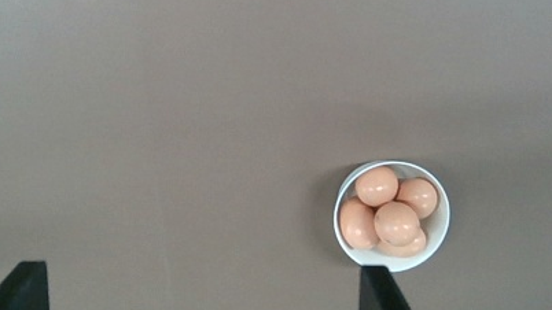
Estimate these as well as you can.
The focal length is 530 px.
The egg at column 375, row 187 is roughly 43 mm across.
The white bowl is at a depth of 546 mm.
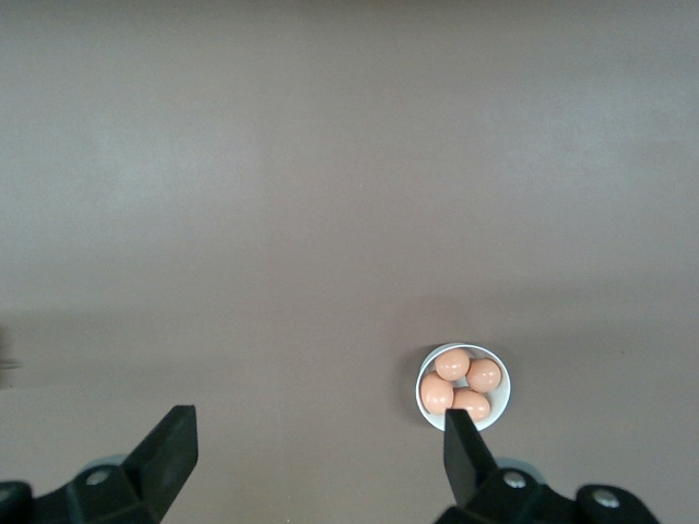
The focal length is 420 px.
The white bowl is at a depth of 534 mm.
